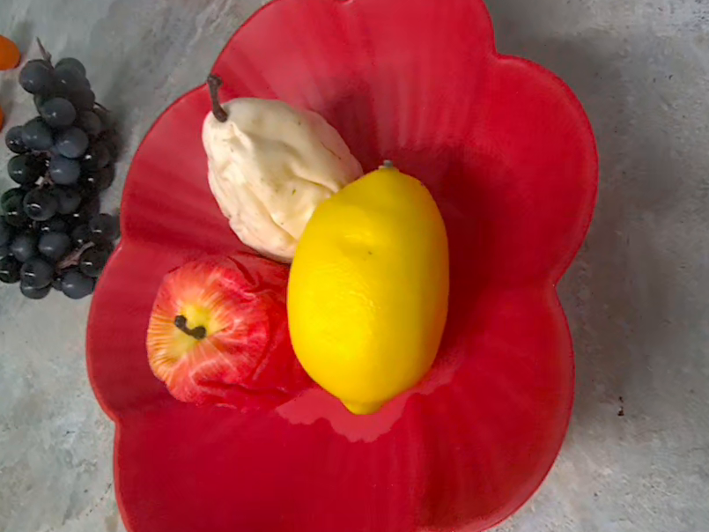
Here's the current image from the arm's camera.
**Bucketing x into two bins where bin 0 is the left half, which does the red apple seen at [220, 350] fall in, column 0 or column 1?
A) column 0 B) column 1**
A

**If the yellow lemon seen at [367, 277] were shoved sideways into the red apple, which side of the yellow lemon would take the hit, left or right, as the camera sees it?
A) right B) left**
B

